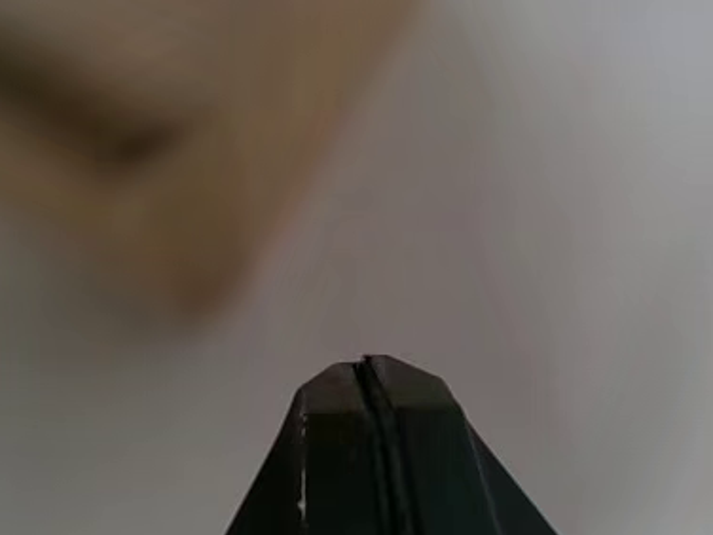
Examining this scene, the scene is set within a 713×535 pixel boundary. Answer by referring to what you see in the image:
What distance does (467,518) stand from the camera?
0.203 ft

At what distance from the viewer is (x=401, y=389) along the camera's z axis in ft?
0.254

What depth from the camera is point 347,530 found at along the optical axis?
0.061 m

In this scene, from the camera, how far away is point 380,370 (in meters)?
0.083

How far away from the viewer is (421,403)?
7.4cm

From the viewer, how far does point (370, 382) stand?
8.1 centimetres

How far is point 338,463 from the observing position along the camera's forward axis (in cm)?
6.7

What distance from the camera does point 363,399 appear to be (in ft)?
0.252
